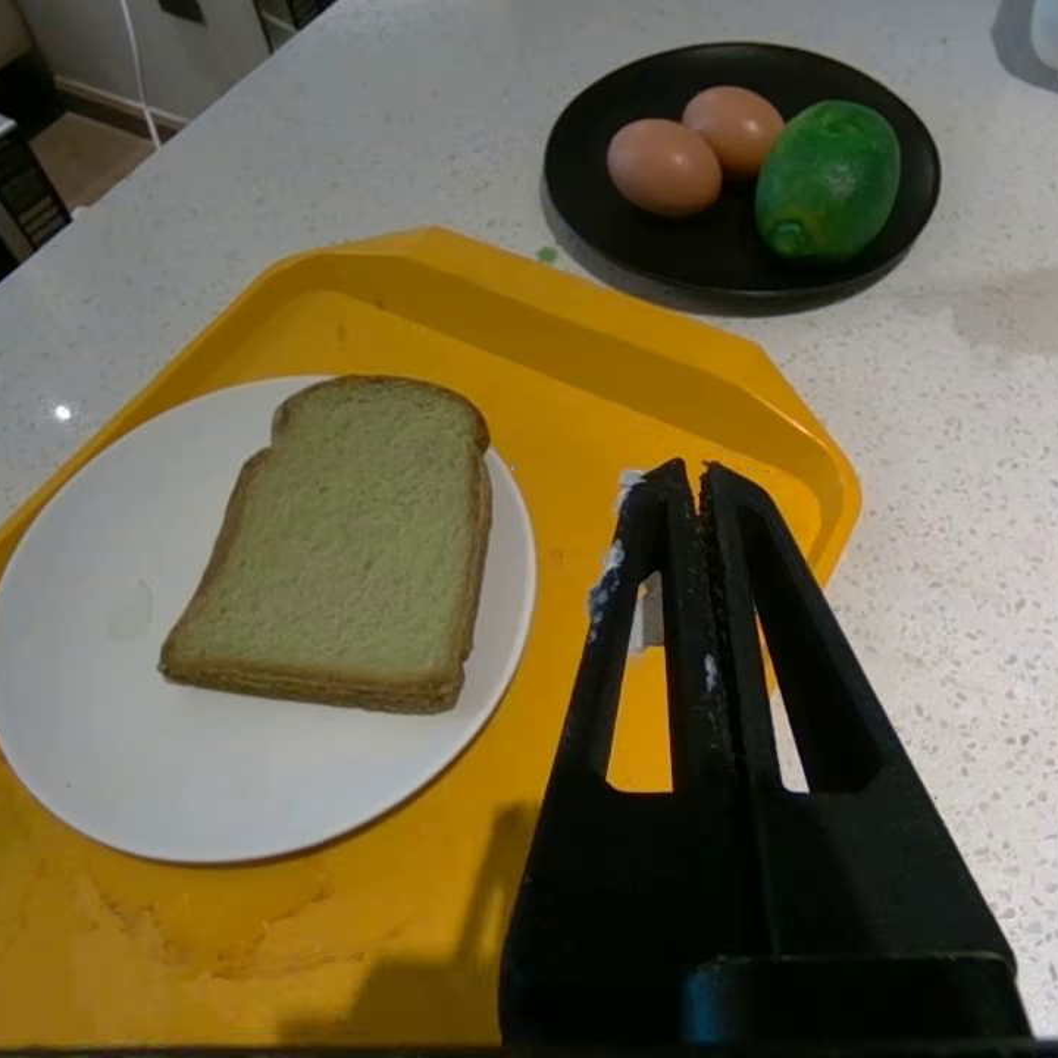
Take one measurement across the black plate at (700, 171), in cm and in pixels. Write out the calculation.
Physical size ≈ 20.5 cm
Edge pixels: (544, 171), (938, 171)
Size in pixels = 938 - 544 = 394 px
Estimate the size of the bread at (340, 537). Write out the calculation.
Physical size ≈ 10.3 cm
Edge pixels: (224, 520), (483, 560)
Size in pixels = sqrt((483 - 224)^2 + (560 - 520)^2) = 262 px
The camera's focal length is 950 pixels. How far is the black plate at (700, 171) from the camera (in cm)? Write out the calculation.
Distance from the camera = focal length * physical size / size in pixels = 950 * 20.5 / 394 = 49.4 cm
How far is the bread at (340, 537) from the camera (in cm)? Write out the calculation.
Distance from the camera = focal length * physical size / size in pixels = 950 * 10.3 / 262 = 37.3 cm
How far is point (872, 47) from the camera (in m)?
0.58
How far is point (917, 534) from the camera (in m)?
0.39
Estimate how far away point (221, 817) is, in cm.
31.9
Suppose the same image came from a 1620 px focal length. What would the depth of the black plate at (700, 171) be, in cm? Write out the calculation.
Distance from the camera = focal length * physical size / size in pixels = 1620 * 20.5 / 394 = 84.3 cm
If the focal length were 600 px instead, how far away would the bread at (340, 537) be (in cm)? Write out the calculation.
Distance from the camera = focal length * physical size / size in pixels = 600 * 10.3 / 262 = 23.6 cm
